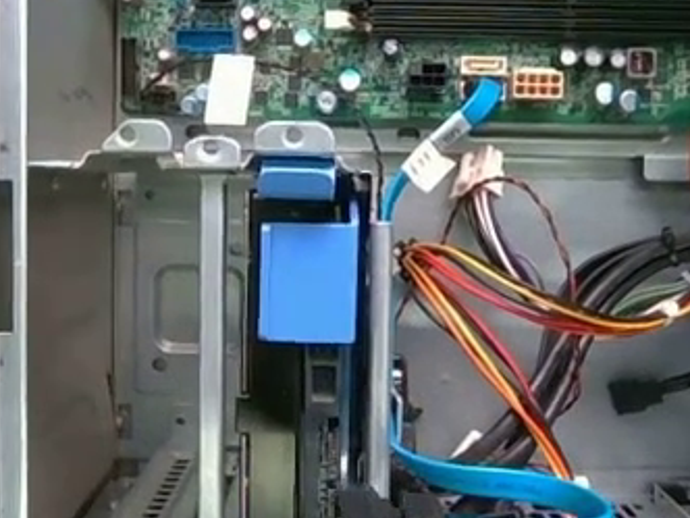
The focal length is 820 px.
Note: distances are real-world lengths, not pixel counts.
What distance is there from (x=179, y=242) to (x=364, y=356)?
0.163m

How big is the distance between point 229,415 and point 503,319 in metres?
0.170

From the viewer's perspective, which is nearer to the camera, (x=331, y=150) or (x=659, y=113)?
(x=331, y=150)

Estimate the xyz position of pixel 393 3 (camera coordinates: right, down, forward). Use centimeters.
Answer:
(1.9, -9.7, 30.8)

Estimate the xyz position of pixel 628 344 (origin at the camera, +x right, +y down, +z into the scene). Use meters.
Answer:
(0.116, 0.035, 0.341)

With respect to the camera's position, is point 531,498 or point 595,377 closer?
point 531,498

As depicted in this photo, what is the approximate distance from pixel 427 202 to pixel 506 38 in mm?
70

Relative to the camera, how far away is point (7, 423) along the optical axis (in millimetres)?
174

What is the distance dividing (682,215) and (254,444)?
22.2 cm

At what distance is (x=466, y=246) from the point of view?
330 millimetres

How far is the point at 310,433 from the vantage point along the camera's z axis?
0.188 metres

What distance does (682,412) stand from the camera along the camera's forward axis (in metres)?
0.344

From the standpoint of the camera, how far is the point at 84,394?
0.288 metres

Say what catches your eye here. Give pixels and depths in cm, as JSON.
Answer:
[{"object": "disk", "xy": [304, 267], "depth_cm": 18.0}]

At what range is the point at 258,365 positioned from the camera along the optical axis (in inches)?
7.34

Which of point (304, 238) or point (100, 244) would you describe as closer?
point (304, 238)

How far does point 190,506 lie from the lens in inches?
10.89

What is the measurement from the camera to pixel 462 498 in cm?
23.6
